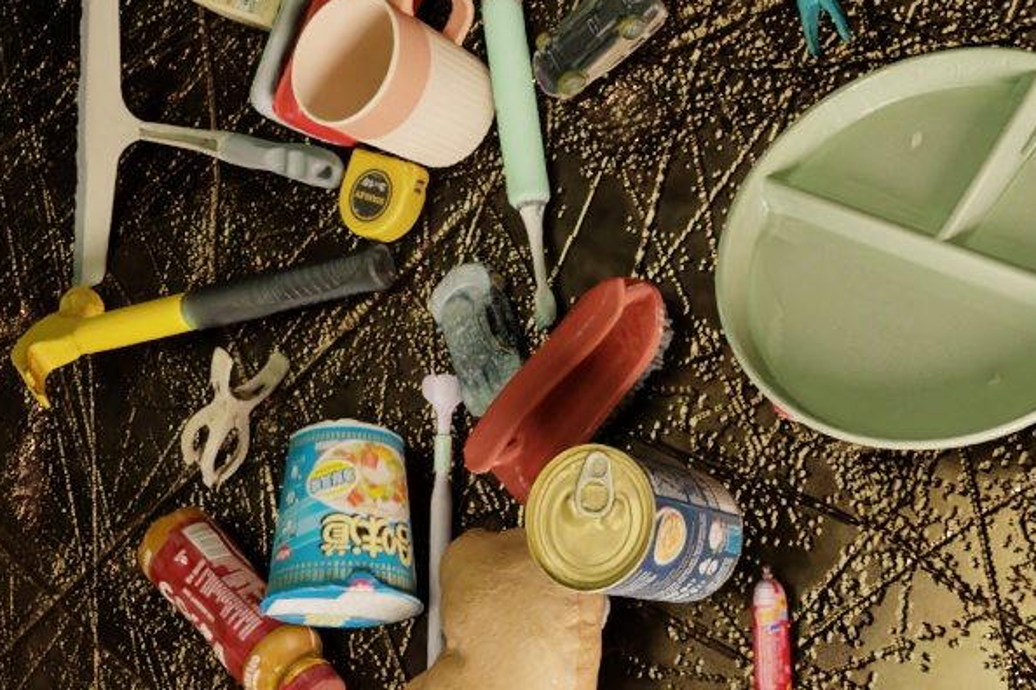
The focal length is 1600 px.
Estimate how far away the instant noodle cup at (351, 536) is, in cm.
97.8
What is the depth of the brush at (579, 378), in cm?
91.3
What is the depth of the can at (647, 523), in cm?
85.0
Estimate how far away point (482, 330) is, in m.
0.96
